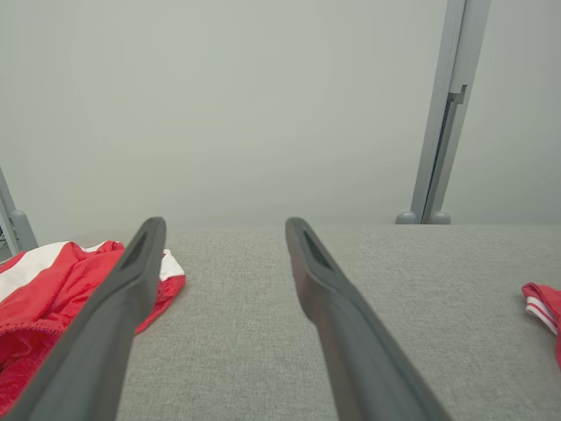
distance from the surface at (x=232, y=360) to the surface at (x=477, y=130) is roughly 25.8 in
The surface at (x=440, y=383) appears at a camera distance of 8.7 in.
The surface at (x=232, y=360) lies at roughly 9.2 in from the camera.
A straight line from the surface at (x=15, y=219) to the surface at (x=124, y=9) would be 24.6 in long.
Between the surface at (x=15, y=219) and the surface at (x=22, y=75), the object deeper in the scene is the surface at (x=15, y=219).
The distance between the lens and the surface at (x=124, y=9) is 21.6 in.
